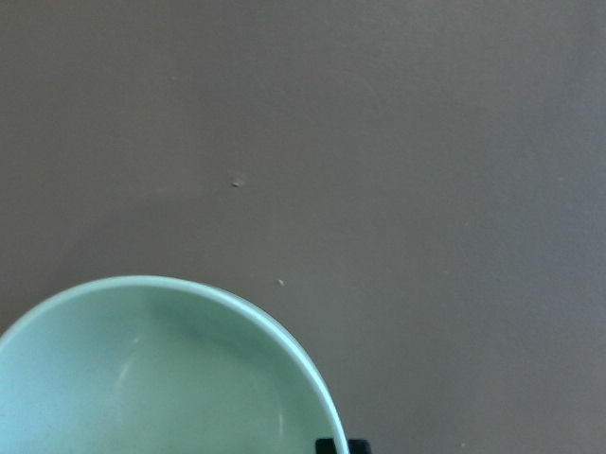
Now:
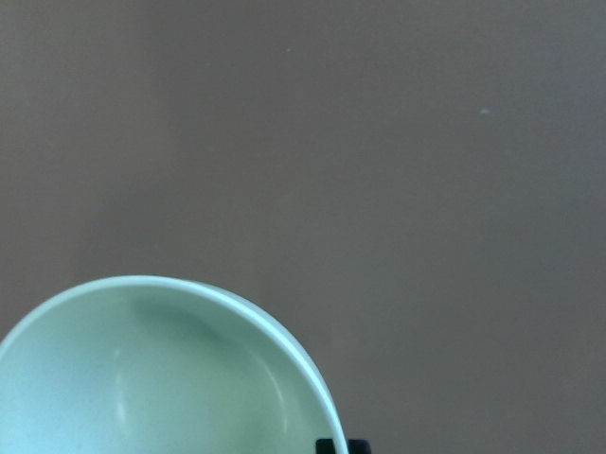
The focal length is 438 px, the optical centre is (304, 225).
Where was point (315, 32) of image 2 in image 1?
out of view
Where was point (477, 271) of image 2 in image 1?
out of view
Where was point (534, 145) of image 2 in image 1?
out of view
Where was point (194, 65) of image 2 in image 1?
out of view
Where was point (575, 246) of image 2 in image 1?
out of view
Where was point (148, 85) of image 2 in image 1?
out of view
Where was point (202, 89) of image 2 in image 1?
out of view
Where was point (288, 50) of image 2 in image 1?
out of view
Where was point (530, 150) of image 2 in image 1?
out of view
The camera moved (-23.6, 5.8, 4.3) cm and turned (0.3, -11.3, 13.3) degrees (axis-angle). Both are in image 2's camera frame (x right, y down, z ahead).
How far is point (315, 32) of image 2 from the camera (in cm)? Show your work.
In image 1: out of view, so can't triangulate
Estimated depth: about 20.9 cm
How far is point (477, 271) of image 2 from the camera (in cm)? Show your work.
In image 1: out of view, so can't triangulate
Estimated depth: about 19.8 cm
